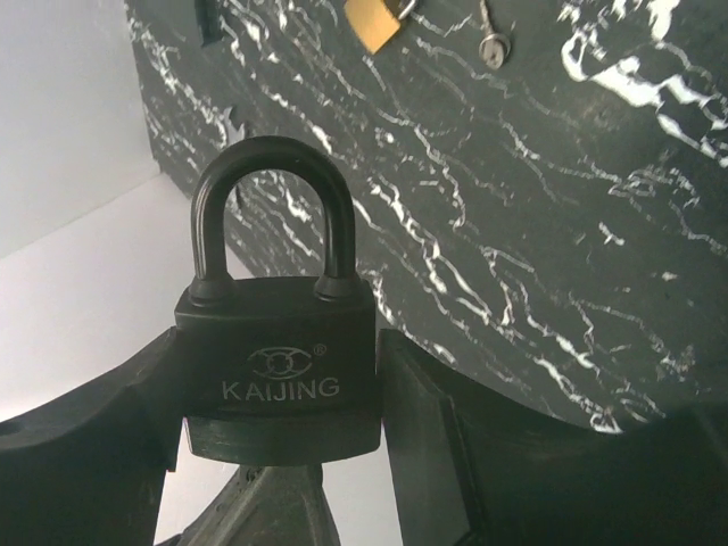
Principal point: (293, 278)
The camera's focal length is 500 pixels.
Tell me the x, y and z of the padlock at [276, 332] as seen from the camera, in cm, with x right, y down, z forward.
(-0.4, 1.4, 12.7)
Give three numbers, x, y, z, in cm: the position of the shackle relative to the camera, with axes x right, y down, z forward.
(-0.8, -3.0, 12.0)
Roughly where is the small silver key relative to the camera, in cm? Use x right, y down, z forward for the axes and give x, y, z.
(10.8, -12.4, 26.2)
